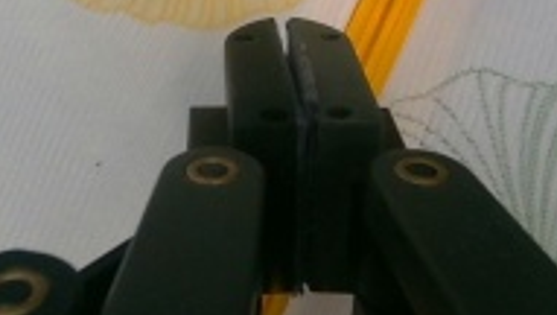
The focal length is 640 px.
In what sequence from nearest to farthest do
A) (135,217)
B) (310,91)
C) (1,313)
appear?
(1,313) → (310,91) → (135,217)

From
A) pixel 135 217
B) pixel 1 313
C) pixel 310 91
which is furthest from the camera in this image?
pixel 135 217

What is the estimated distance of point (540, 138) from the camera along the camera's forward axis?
11.3 centimetres

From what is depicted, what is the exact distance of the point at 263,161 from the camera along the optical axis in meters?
0.071

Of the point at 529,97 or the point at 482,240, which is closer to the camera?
the point at 482,240

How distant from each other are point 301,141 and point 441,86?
52mm

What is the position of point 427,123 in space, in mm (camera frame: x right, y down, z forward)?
(26, -6, 112)

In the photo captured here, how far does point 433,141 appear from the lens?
0.365 ft

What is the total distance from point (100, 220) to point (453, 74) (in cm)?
6.6

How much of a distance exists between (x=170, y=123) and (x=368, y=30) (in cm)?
4.0

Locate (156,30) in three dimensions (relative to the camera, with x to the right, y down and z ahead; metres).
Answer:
(-0.022, -0.023, 0.112)

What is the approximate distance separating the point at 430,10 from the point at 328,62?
4.2 centimetres

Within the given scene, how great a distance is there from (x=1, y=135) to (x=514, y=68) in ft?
0.300

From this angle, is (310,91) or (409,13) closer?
(310,91)

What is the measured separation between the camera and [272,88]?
0.252 ft

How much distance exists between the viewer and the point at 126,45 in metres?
0.111

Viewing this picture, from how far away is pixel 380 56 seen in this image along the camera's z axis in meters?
0.114

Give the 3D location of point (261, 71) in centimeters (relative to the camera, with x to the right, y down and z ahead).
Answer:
(-0.2, -1.1, 8.1)

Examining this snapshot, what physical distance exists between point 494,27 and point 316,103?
60 millimetres

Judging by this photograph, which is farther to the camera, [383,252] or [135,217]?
[135,217]

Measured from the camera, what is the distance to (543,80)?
11.5 cm

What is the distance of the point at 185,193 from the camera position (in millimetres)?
62

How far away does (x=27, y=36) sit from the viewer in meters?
0.111
